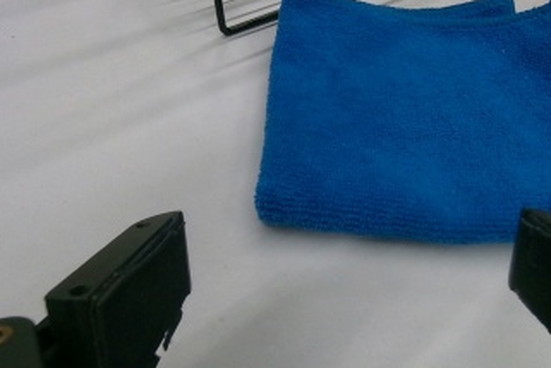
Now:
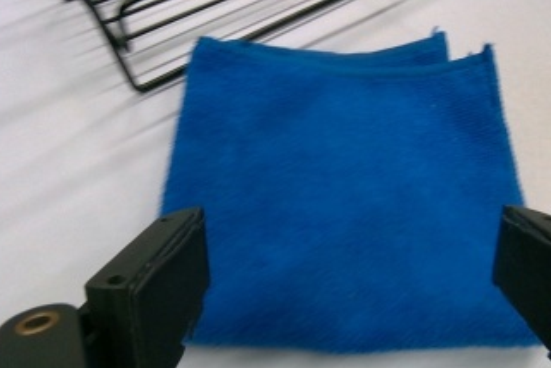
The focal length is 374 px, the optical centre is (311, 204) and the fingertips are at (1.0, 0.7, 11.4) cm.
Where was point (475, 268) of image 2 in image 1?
out of view
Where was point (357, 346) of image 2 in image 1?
[466, 231]
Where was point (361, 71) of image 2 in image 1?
[434, 21]
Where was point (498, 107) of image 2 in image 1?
out of view
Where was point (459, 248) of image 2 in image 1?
[545, 158]
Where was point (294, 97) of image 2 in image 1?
[377, 36]
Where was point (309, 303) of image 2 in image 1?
[416, 194]
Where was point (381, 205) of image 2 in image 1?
[467, 124]
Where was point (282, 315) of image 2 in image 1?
[392, 201]
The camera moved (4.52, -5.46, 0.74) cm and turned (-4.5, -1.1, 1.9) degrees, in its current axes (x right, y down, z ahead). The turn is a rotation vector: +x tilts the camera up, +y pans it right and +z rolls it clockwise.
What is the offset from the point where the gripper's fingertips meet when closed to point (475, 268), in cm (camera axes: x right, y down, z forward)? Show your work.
Match in image 1: out of view, so can't triangulate
Depth by eye ≈ 14.9 cm
Right of the camera = (x - centre x) * depth / focal length = (475 - 311) * 14.9 / 374 = 6.5 cm
Down from the camera = (y - centre y) * depth / focal length = (268 - 204) * 14.9 / 374 = 2.5 cm
From the fingertips = (right, down, depth) - fingertips = (6.5, 2.5, 14.9) - (1.0, 0.7, 11.4) = (5.5, 1.8, 3.5) cm
Between the fingers? no
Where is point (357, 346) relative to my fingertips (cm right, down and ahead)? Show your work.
Match in image 1: (466, 231)
Lens distortion: small
Corrected for the turn = (466, 231) rotated by (4.5, 1.1, -1.9) degrees = (474, 196)
Disparity in y = 196 - 346 = -150 px
Pixels from centre = 196 - 204 = -8 px
Depth = (focal length * move down - pixels from centre * move ahead) / disparity = (374 * (-5.46) - (-8) * 0.74) / (-150) = (-2042.04 - (-5.92)) / (-150) = -2036.12 / (-150) = 13.6 cm
Right of the camera = (x - centre x) * depth / focal length = (357 - 311) * 13.6 / 374 = 1.7 cm
Down from the camera = (y - centre y) * depth / focal length = (346 - 204) * 13.6 / 374 = 5.2 cm
From the fingertips = (right, down, depth) - fingertips = (1.7, 5.2, 13.6) - (1.0, 0.7, 11.4) = (0.7, 4.5, 2.2) cm
Between the fingers? no
